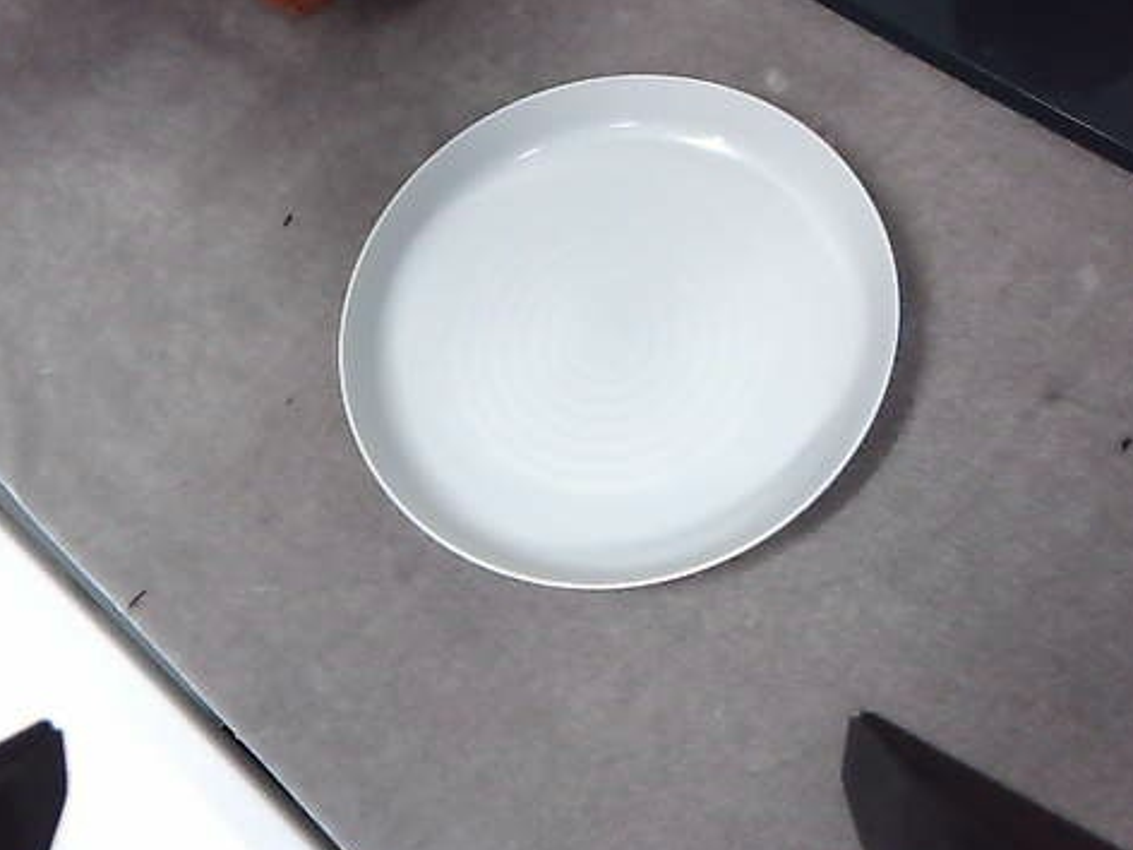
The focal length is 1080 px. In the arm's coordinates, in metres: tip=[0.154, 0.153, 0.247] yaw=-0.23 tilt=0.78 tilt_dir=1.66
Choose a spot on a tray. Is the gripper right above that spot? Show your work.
Tray: pixel (1014, 27)
Going straight down, the gripper lands at: (677, 848)
Gap right in the image ≈ 0.129 m
Gap up in the image ≈ 0.261 m
Image right, in the arm's axes = (cos(yaw), sin(yaw)) = (cos(-0.23), sin(-0.23)) = (0.974, -0.228)
Image up, in the arm's axes = (-sin(yaw), cos(yaw)) = (0.228, 0.974)
Move = gap right × image right + gap up × image up = 0.129 × (0.974, -0.228) + 0.261 × (0.228, 0.974) = (0.185, 0.225) m
New position = tip + move = (0.154, 0.153) + (0.185, 0.225) = (0.339, 0.378) m
Length of the move = √(0.185² + 0.225²) = 0.291 m
Lined up (within 0.02 m)? 0.291 ≥ 0.02, so no
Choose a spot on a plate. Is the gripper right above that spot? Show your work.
Plate: pixel (622, 327)
Going straight down, the gripper lands at: (677, 848)
Gap right in the image ≈ -0.007 m
Gap up in the image ≈ 0.171 m
Image right, in the arm's axes = (cos(yaw), sin(yaw)) = (cos(-0.23), sin(-0.23)) = (0.974, -0.228)
Image up, in the arm's axes = (-sin(yaw), cos(yaw)) = (0.228, 0.974)
Move = gap right × image right + gap up × image up = -0.007 × (0.974, -0.228) + 0.171 × (0.228, 0.974) = (0.032, 0.168) m
New position = tip + move = (0.154, 0.153) + (0.032, 0.168) = (0.186, 0.321) m
Length of the move = √(0.032² + 0.168²) = 0.171 m
Lined up (within 0.02 m)? 0.171 ≥ 0.02, so no
